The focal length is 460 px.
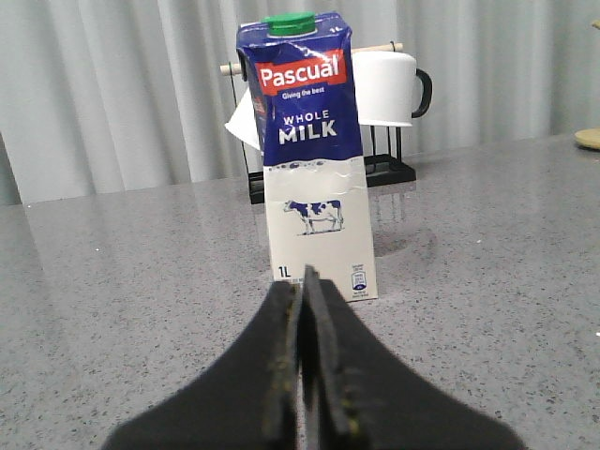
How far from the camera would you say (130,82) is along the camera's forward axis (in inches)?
28.76

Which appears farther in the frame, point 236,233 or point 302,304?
point 236,233

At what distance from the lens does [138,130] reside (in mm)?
755

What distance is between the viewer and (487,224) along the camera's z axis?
455 mm

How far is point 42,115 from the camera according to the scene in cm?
74.0

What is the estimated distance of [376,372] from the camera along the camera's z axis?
7.0 cm

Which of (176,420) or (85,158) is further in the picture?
(85,158)

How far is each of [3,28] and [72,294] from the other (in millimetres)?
504

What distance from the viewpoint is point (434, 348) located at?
281 millimetres

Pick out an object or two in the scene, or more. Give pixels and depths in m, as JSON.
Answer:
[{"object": "milk", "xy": [311, 159], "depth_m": 0.301}, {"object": "table", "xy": [112, 281], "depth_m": 0.431}]

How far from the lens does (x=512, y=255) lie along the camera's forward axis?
38.5 centimetres

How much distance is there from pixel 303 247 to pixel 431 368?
11.2cm

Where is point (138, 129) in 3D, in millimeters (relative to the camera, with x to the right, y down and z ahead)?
(-264, -124, 754)

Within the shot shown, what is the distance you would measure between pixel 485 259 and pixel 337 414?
0.360 m

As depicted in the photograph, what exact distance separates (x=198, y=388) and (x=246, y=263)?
1.201 feet

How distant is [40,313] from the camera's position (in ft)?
1.267

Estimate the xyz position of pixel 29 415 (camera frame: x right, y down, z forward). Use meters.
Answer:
(-0.155, 0.120, 0.267)

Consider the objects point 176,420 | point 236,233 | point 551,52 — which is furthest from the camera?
point 551,52
